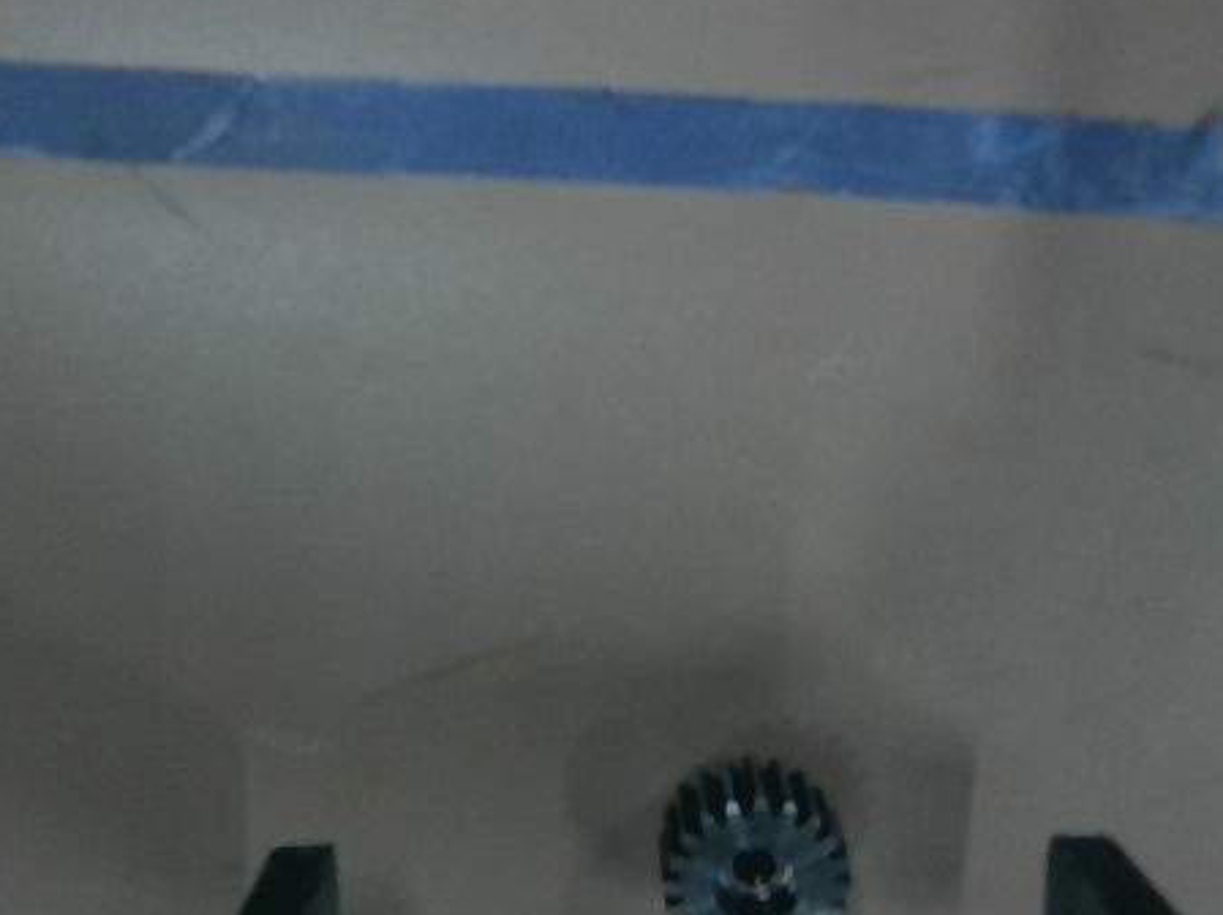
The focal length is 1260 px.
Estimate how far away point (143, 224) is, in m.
0.138
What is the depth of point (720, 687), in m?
0.149
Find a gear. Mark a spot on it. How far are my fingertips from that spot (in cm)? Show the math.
Where the fingertips would meet: at (685, 876), depth ≈ 16.0 cm
Gear: at (753, 853), depth ≈ 14.8 cm
Ahead = object depth − fingertip depth = 14.8 − 16.0 = -1.2 cm
Right of the fingertips ≈ 0.7 cm
Down from the fingertips ≈ -0.7 cm
Straight-line distance = √(ahead² + right² + down²) = √((-1.2)² + 0.7² + (-0.7)²) = 1.6 cm
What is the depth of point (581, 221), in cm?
13.7
